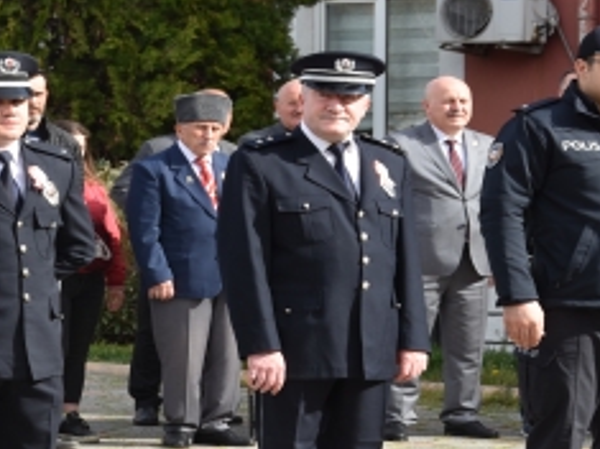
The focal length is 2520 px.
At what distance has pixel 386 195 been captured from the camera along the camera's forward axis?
27.1ft

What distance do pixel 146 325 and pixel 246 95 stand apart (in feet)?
12.4

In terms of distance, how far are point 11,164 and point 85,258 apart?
45cm

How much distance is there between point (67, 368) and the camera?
12.7m

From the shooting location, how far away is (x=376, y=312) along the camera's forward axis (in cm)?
812

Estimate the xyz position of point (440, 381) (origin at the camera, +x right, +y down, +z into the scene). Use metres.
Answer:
(0.82, 0.92, 14.84)

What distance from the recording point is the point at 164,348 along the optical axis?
1247 cm

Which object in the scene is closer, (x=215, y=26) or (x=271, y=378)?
(x=271, y=378)

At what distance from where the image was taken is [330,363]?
26.3ft

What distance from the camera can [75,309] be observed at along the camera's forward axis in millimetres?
12678

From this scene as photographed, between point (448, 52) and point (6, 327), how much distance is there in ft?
34.8

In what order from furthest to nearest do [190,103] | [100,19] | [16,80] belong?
[100,19] → [190,103] → [16,80]

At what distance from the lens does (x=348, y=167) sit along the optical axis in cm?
823

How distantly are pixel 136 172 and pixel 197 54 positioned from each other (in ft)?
13.1

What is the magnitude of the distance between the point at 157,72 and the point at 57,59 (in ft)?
2.45

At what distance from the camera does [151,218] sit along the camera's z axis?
489 inches

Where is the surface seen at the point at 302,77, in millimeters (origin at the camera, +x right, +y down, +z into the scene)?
(8, -479, 8224)

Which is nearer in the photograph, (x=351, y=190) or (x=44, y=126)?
(x=351, y=190)

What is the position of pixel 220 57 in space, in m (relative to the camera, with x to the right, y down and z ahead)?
(-0.52, -1.10, 16.54)

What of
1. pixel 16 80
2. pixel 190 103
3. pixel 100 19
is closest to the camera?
pixel 16 80

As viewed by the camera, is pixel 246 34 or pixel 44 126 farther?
pixel 246 34

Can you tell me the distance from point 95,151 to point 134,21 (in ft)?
2.96

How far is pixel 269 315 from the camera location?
26.2 feet
